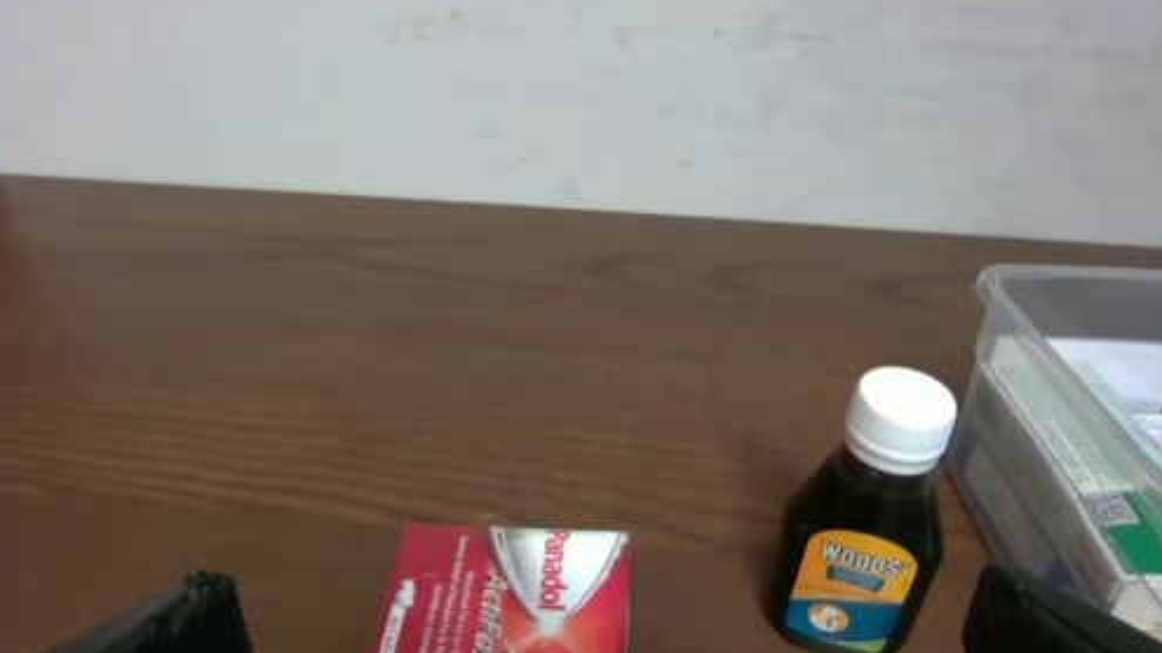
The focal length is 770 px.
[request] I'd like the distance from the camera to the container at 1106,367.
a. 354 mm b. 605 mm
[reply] a
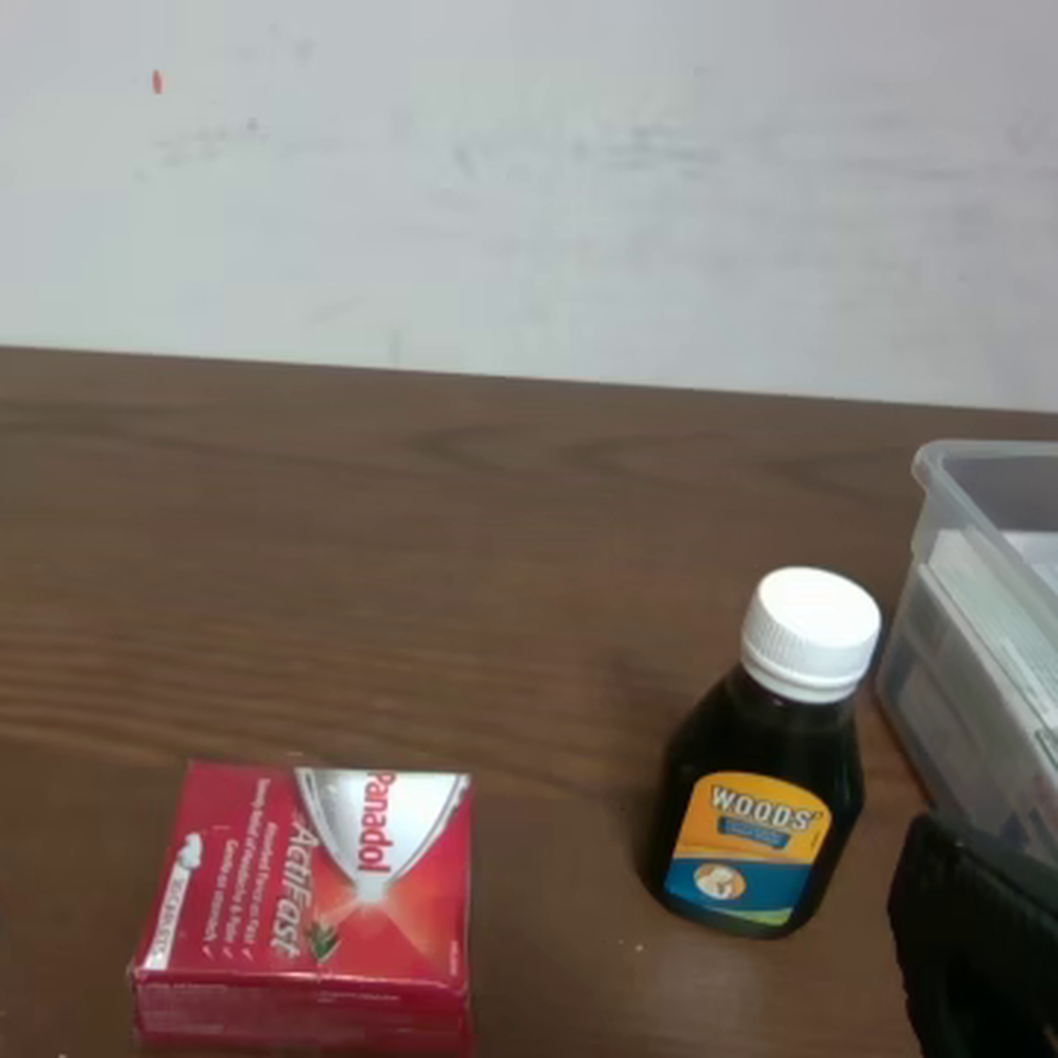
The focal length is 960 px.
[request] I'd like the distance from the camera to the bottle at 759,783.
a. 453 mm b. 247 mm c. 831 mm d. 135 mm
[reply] b
